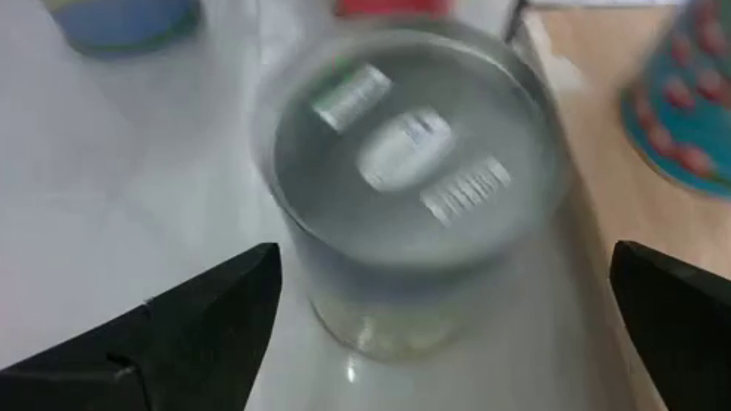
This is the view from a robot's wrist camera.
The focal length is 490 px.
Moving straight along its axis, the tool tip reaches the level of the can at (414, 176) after 0.3 inches.
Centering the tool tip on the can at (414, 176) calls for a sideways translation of 0.4 inches to the left.
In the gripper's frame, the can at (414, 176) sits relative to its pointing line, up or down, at 0.8 inches up.
